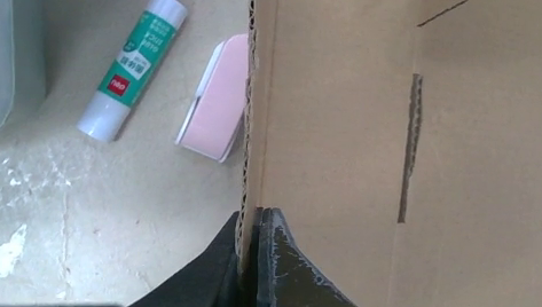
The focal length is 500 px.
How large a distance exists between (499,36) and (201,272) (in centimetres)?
19.5

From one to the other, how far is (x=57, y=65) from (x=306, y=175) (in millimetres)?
155

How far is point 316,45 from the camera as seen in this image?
0.182 meters

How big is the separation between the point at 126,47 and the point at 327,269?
0.148m

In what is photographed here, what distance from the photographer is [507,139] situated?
0.236 meters

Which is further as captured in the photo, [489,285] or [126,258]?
[126,258]

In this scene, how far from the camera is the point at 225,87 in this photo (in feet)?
0.788

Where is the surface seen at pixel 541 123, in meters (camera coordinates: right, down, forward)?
(0.138, -0.016, 0.248)

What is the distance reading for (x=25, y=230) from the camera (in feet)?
0.859

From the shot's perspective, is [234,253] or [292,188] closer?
[234,253]

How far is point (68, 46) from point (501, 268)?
0.248 meters

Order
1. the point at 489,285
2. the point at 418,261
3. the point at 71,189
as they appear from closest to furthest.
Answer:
the point at 418,261
the point at 489,285
the point at 71,189

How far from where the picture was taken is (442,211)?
0.714 ft

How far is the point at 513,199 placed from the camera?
0.242 meters

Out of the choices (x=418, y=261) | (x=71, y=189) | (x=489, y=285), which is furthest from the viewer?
(x=71, y=189)

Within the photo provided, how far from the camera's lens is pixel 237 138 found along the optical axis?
0.917ft

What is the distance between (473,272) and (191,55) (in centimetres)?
18.2

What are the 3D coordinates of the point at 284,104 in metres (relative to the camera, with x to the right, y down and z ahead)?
(0.005, -0.018, 0.180)

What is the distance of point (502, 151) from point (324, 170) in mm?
102

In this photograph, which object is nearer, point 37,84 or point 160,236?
point 37,84

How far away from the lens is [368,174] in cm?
19.6

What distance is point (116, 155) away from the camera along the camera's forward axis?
0.268 meters

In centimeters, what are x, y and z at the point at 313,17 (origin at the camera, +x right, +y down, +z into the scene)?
(1.6, -5.0, 18.1)
